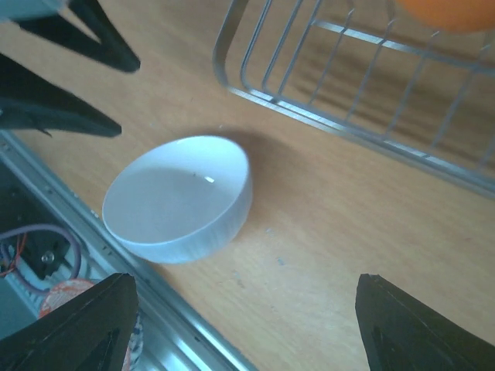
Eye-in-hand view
the white bowl at (178, 204) real width: 10.9 cm
the orange bowl at (454, 15) depth value: 14.7 cm
